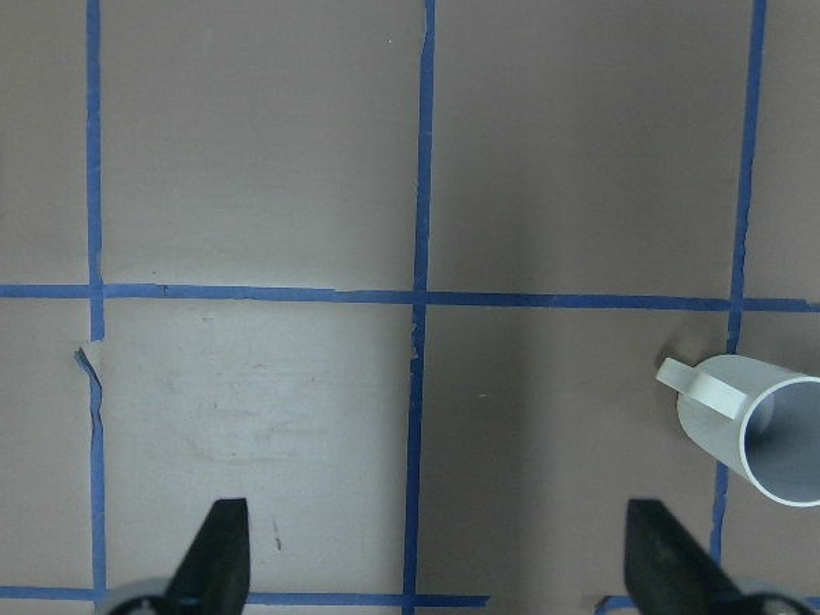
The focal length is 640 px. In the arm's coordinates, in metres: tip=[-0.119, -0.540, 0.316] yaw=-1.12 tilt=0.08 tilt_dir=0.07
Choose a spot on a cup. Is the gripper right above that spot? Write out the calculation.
Cup: at (747, 409)
Where the gripper would land: (391, 345)
Error right in the picture ≈ 0.218 m
Error up in the picture ≈ -0.032 m
Picture right, in the arm's axes = (cos(yaw), sin(yaw)) = (cos(-1.12), sin(-1.12)) = (0.436, -0.900)
Picture up, in the arm's axes = (-sin(yaw), cos(yaw)) = (0.900, 0.436)
Move = error right × picture right + error up × picture up = 0.218 × (0.436, -0.900) + (-0.032) × (0.900, 0.436) = (0.066, -0.210) m
New position = tip + move = (-0.119, -0.540) + (0.066, -0.210) = (-0.053, -0.750) m
Distance to move = √(0.066² + (-0.210)²) = 0.220 m
Lined up (within 0.02 m)? 0.220 ≥ 0.02, so no
